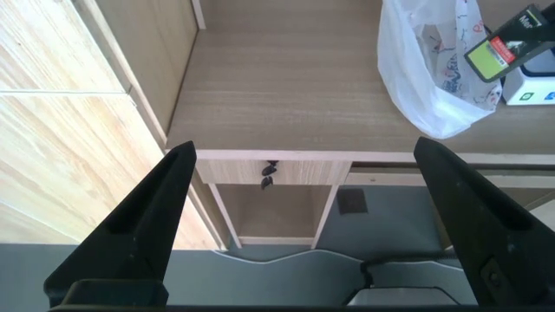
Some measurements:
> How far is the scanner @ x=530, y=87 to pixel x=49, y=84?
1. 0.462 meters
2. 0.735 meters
2.
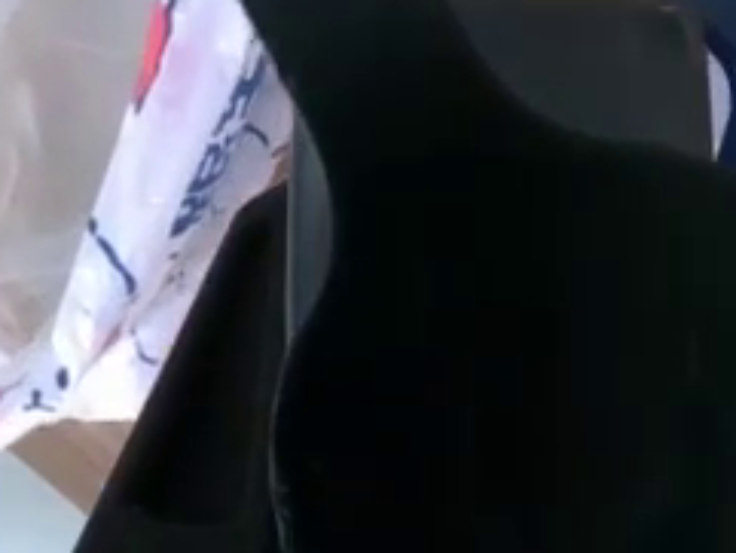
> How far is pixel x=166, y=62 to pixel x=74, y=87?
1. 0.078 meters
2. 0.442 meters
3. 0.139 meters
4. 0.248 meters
3.
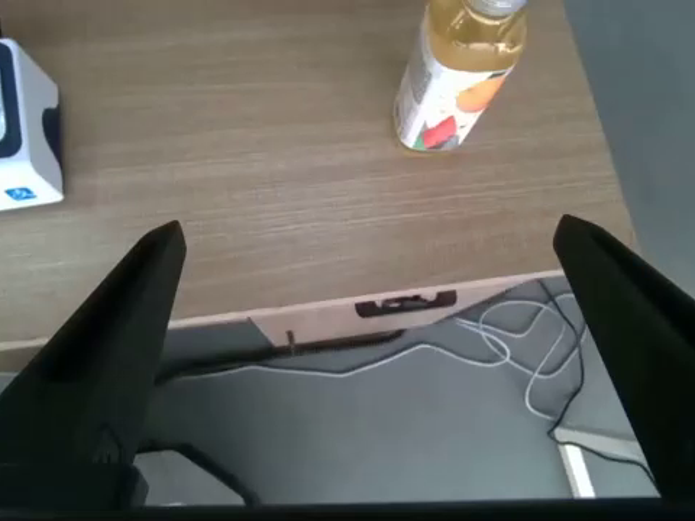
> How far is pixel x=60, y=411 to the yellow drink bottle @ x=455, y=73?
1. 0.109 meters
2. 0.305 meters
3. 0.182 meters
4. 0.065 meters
2.
